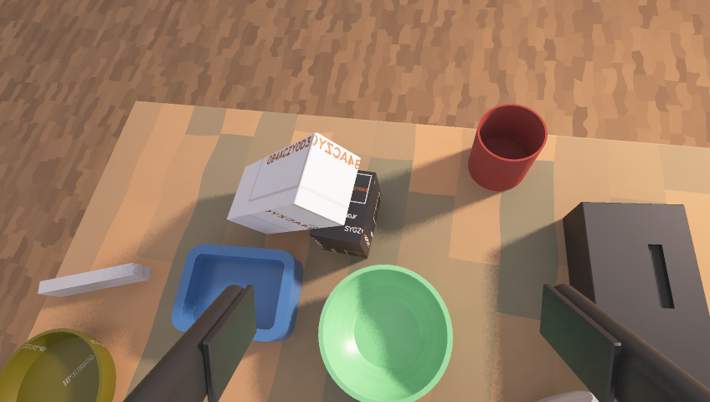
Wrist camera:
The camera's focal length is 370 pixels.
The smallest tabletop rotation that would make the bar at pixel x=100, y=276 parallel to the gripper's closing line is 9 degrees.
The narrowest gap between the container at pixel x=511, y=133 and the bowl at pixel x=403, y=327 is 8.4 centimetres.
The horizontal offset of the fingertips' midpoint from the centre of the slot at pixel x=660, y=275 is 14.4 centimetres.
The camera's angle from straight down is 23 degrees.
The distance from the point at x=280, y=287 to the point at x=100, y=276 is 13.4 centimetres.
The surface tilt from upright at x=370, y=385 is 38 degrees.
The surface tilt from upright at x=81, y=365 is 90 degrees.
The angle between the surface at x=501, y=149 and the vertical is 90 degrees.
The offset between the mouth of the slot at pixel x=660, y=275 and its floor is 0.3 centimetres.
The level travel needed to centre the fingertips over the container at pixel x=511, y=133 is 13.4 centimetres.
